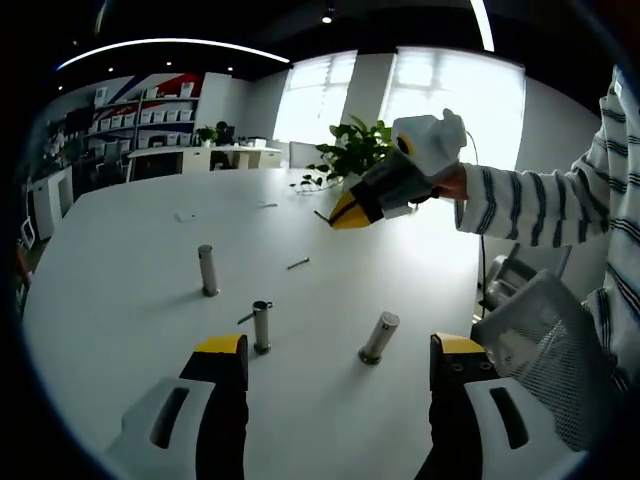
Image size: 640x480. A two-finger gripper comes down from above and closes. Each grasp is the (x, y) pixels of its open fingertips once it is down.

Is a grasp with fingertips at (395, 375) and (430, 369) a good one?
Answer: No

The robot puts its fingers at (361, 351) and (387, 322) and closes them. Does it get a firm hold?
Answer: Yes

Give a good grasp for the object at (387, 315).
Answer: [[357, 326], [402, 350]]

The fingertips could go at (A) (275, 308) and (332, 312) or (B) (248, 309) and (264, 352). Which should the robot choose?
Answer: B

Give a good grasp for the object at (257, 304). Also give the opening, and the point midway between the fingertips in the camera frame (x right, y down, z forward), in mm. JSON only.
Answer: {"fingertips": [[227, 322], [289, 327]], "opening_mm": 61, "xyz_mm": [-73, 77, 181]}

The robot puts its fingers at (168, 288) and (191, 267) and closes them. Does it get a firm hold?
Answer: No

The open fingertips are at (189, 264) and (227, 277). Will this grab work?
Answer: Yes

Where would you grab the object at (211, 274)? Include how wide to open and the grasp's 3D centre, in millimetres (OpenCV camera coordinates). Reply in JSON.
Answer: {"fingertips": [[192, 271], [222, 268]], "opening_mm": 40, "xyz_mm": [-159, 32, 229]}

